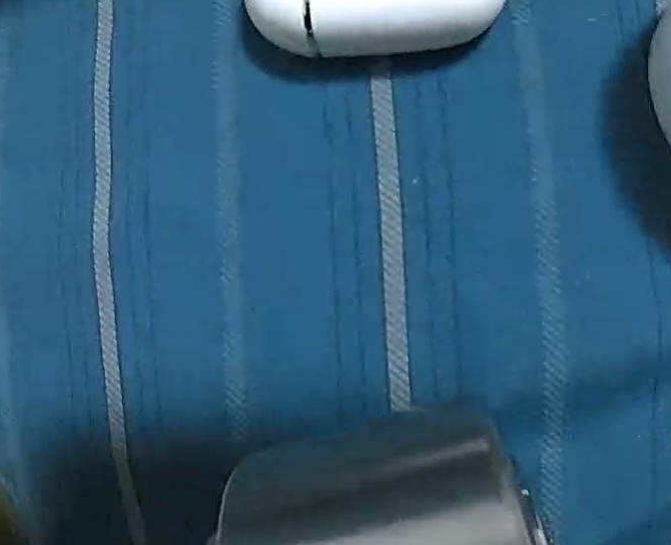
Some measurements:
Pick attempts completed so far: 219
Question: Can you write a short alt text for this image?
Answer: Close view of a striped blue fabric with a white rounded object and a grey metallic-looking one on or above it.

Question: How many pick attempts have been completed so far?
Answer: 219 pick attempts

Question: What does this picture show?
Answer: It shows a blue cloth with pale stripes, with a smooth white rounded object at the top, a shiny grey metallic-looking object at the bottom, and part of another pale object at the right edge.

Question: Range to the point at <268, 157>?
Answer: about 12.9cm

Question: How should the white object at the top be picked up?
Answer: Grip it gently by its sides, since its surface looks smooth and could slip.

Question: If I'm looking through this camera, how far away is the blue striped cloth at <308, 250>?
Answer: about 12.7cm

